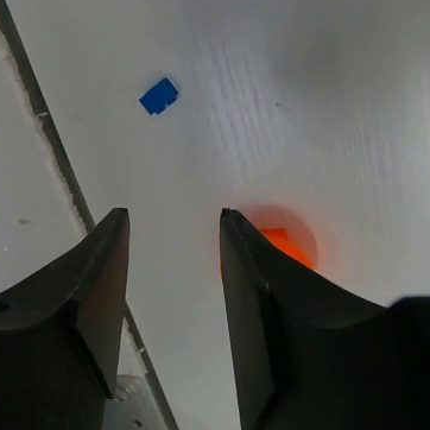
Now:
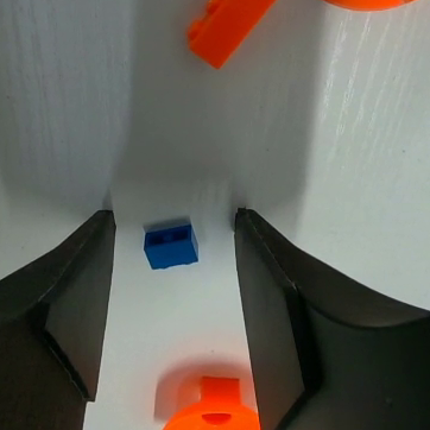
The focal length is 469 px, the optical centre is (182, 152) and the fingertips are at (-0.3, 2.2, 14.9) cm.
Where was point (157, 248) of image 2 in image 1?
[149, 98]
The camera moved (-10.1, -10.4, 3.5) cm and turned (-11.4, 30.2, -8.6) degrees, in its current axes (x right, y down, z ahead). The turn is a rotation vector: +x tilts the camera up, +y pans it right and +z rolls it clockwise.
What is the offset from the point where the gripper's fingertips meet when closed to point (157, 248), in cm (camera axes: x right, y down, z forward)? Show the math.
Same point in image 1: (149, 98)
Lens distortion: small
With the camera's turn undone = (149, 98) rotated by (11.4, -30.2, 8.6) degrees = (-126, -52)
Parallax in y = -52 − 248 = -300 px
Pixels from centre = -52 − 152 = -204 px
Depth = (focal length × move down − pixels from centre × move ahead) / parallax = (469 × (-10.4) − (-204) × 3.5) / (-300) = (-4877.6 − (-714)) / (-300) = -4163.6 / (-300) = 13.9 cm
Right of the camera = (x − centre x) × depth / focal length = (157 − 182) × 13.9 / 469 = -0.7 cm
Down from the camera = (y − centre y) × depth / focal length = (248 − 152) × 13.9 / 469 = 2.8 cm
Offset = (right, down, depth) − fingertips = (-0.7, 2.8, 13.9) − (-0.3, 2.2, 14.9) = (-0.4, 0.6, -1.0) cm
Is that point where the fingertips would close? yes
